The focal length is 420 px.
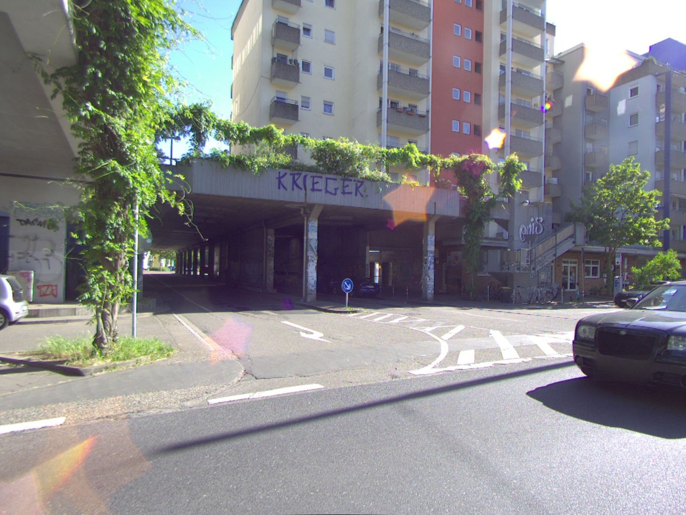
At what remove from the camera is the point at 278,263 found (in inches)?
1977

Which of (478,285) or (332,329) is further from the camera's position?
(478,285)

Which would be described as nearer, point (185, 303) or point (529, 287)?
point (185, 303)

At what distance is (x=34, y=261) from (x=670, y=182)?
50.6 meters

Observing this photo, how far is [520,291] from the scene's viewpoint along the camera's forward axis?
26929 mm

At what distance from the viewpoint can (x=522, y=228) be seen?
2707 centimetres

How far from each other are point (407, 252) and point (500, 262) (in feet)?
37.7

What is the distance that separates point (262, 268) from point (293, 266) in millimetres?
16511

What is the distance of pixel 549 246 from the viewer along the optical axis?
1027 inches

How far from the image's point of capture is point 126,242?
785 centimetres

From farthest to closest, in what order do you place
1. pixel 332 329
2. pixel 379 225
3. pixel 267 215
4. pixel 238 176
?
1. pixel 379 225
2. pixel 267 215
3. pixel 238 176
4. pixel 332 329

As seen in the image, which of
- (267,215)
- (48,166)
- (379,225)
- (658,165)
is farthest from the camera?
(658,165)

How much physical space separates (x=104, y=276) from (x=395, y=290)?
25.4 m

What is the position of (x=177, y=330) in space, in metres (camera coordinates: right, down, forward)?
(-4.20, 1.79, 10.65)

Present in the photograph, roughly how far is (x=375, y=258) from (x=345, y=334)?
101ft

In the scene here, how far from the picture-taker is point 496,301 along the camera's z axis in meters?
24.4

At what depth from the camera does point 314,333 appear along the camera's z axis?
10479 millimetres

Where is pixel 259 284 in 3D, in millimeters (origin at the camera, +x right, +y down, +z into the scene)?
(-5720, 1785, 28749)

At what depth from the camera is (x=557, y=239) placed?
2750cm

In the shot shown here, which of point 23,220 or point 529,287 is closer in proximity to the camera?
point 23,220

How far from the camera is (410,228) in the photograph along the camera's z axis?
3414cm

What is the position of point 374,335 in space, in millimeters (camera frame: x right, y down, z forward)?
(762, 1790, 10058)

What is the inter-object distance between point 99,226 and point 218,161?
12.1 m
